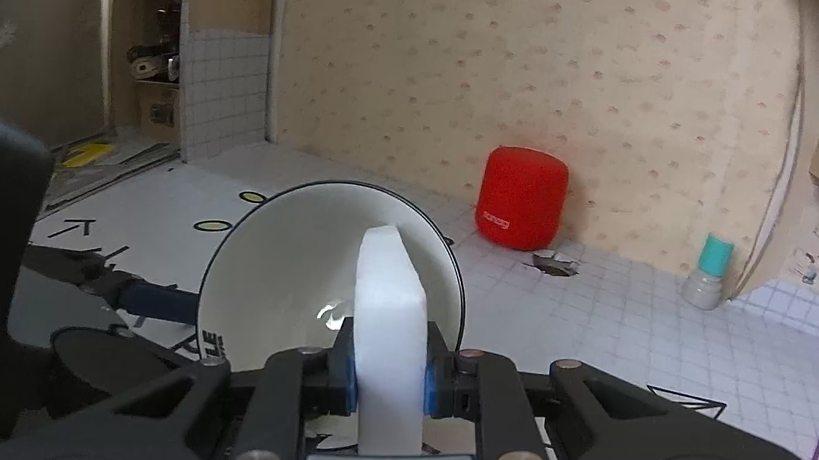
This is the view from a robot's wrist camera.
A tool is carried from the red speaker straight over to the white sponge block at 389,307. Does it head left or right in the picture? left
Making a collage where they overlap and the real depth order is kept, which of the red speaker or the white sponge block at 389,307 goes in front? the white sponge block
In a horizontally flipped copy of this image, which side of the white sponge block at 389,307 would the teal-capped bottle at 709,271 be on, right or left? left
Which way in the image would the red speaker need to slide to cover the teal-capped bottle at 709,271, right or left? right
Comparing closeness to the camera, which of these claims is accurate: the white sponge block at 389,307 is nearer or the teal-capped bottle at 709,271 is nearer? the white sponge block is nearer
